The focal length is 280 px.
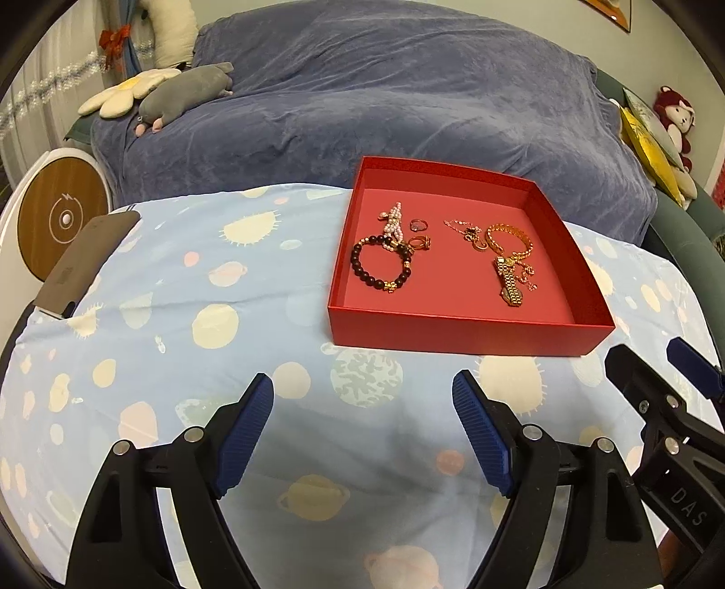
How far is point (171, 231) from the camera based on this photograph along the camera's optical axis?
0.965 feet

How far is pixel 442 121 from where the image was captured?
62.3cm

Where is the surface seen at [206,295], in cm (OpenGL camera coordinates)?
(-14.8, 0.9, -23.5)

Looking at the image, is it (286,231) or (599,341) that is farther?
(286,231)

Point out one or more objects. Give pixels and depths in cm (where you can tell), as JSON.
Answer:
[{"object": "dark bead bracelet", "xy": [356, 267]}, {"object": "gold chain bracelet", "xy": [525, 238]}, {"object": "dark flat phone-like slab", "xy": [86, 267]}, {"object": "light blue planet-print tablecloth", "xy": [227, 317], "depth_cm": 22.3}, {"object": "shallow red box", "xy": [461, 332], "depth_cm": 18.5}, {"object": "blue blanket", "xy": [362, 113], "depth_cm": 62.8}]

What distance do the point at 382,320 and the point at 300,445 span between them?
0.100 m

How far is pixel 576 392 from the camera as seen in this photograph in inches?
7.38

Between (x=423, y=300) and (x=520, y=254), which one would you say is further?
(x=520, y=254)

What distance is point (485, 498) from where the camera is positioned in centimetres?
14.3

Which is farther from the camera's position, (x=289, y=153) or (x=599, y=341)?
(x=289, y=153)

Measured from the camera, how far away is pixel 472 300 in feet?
0.803

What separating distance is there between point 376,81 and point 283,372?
1045 millimetres

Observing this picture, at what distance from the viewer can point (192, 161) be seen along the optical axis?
677 millimetres

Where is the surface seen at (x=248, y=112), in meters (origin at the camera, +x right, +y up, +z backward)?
(-0.349, 0.579, -0.646)

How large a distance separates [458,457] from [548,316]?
164mm

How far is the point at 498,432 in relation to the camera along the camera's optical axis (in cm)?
8.0

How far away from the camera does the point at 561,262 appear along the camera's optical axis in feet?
0.837

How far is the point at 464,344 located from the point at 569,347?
0.102 meters
